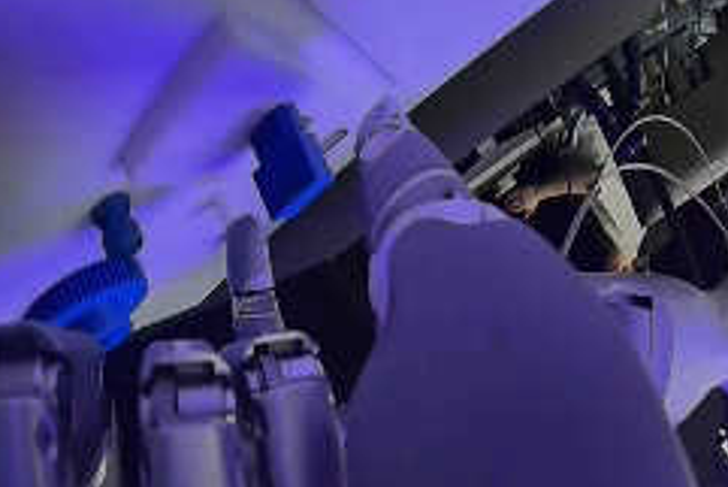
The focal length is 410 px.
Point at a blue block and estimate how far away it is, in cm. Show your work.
Position in the image: (294, 167)
Opposite edges: (254, 177), (316, 146)
Size in pixels = √((316 − 254)² + (177 − 146)²) = 69 px
True size ≈ 2.3 cm
Depth = focal length × true size / size in pixels = 410 × 2.3 / 69 = 13.7 cm
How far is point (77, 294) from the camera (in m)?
0.141
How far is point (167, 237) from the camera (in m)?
0.177
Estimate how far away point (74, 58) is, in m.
0.066
